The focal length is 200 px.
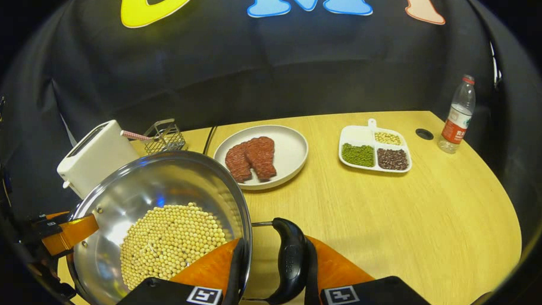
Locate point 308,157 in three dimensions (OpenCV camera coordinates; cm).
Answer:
(8.1, 1.3, 40.6)

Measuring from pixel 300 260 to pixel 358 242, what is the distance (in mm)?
184

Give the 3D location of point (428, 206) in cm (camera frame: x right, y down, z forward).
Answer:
(27.9, 10.5, 24.1)

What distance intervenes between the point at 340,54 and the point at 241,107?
34.6 centimetres

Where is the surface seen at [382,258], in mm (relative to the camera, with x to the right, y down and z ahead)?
(157, 167, 196)

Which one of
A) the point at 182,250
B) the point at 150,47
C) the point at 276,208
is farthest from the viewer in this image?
the point at 150,47

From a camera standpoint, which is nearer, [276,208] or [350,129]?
[276,208]

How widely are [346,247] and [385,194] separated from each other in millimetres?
133

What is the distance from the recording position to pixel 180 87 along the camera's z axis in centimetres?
51.6

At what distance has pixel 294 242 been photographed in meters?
0.112

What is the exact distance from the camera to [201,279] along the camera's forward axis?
7.7cm

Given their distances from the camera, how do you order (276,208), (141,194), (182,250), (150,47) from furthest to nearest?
1. (150,47)
2. (276,208)
3. (141,194)
4. (182,250)

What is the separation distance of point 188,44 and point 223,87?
19.0 cm

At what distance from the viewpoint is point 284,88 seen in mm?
525

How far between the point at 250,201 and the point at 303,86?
15.30 inches

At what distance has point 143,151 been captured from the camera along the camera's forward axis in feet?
1.677

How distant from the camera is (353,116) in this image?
53.0 cm

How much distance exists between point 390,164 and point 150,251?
0.439 meters

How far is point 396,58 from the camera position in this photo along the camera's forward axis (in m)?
0.424

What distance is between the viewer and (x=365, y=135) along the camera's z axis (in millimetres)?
417

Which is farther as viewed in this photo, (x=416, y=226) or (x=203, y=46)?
(x=203, y=46)

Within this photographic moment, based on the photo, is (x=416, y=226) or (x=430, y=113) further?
(x=430, y=113)

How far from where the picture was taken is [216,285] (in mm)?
74
